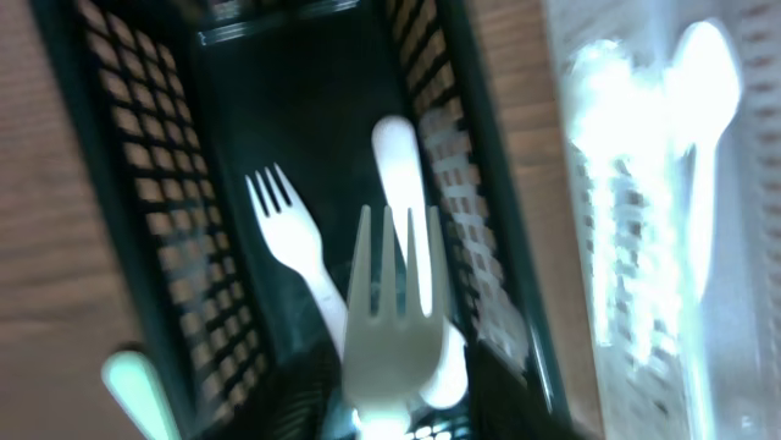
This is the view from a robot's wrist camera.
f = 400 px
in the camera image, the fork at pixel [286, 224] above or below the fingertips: above
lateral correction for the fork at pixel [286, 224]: left
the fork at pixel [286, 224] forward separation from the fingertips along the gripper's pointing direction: 10.7 cm
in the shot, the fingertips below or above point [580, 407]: above
